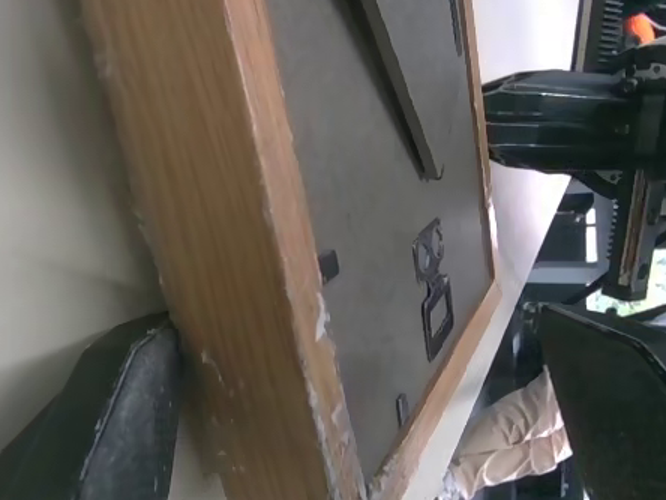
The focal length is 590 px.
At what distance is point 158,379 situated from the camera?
0.078m

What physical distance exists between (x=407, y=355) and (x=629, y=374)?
0.229 ft

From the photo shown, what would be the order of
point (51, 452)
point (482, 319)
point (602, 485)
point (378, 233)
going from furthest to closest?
point (482, 319) → point (378, 233) → point (602, 485) → point (51, 452)

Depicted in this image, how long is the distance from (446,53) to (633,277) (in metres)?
0.129

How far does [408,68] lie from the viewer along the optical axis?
14.3cm

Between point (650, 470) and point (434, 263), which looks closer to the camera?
point (650, 470)

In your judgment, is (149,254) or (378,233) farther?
(378,233)

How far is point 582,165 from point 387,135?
0.421ft

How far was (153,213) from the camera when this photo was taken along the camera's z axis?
0.271ft

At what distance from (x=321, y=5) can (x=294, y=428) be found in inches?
2.94

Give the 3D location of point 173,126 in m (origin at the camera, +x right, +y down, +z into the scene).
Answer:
(-0.021, -0.016, 0.078)

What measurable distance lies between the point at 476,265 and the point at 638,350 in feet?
0.444

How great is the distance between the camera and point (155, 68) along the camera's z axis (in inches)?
2.99

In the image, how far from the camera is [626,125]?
224mm

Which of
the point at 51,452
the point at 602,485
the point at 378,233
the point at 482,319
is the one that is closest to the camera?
the point at 51,452

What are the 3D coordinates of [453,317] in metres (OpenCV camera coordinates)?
(0.037, 0.021, 0.183)

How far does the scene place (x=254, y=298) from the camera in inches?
3.16

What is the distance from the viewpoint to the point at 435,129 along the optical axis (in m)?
0.162

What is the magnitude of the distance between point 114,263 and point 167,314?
11 mm

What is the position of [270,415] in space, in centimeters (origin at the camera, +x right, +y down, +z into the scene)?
(-0.9, 2.4, 8.6)

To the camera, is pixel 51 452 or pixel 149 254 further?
pixel 149 254

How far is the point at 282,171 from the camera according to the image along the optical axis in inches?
3.10

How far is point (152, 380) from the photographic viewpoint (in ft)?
0.249
